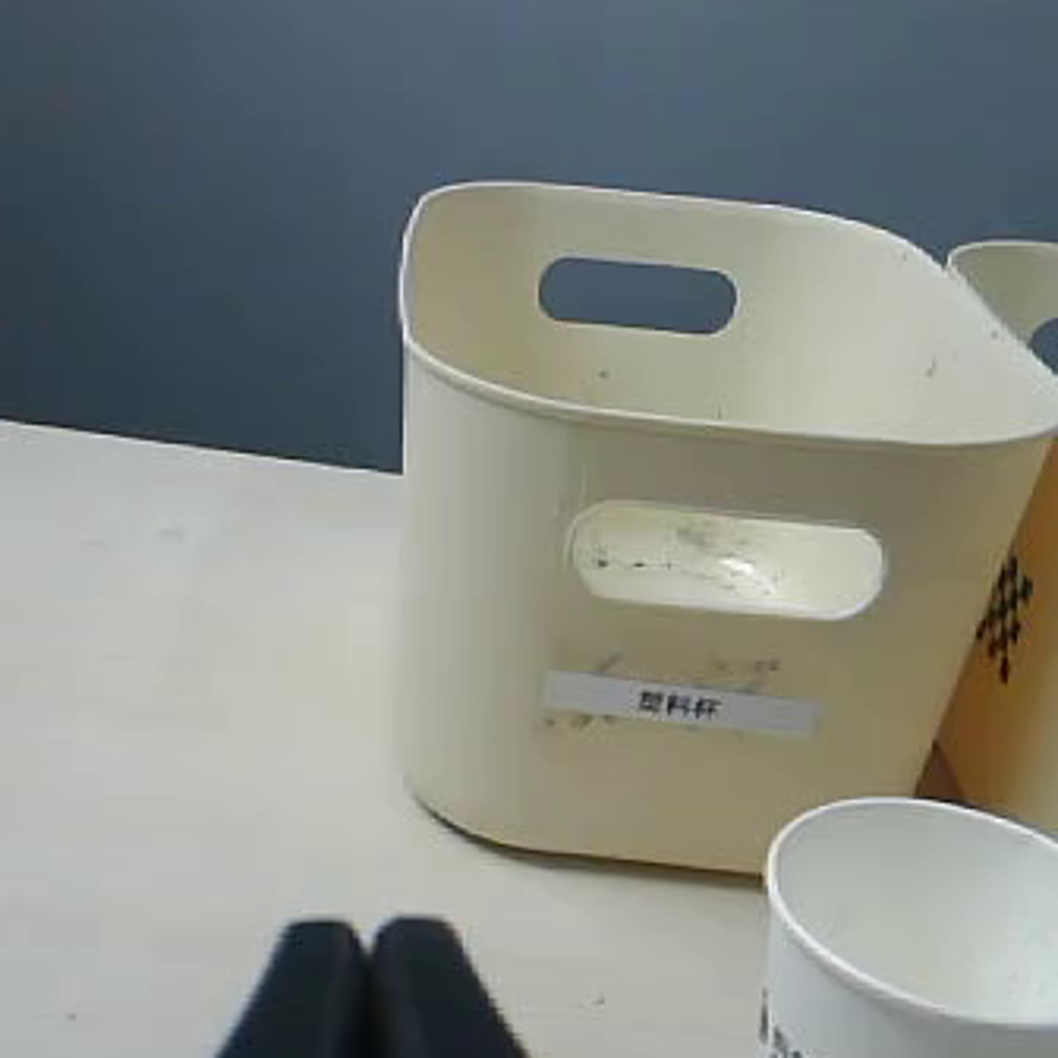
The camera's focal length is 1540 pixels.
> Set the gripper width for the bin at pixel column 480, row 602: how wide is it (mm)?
Close to 168 millimetres.
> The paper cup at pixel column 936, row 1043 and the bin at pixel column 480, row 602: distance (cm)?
Around 18.3 centimetres, point to point.
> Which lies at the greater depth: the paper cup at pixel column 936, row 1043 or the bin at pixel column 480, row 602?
The bin is deeper.
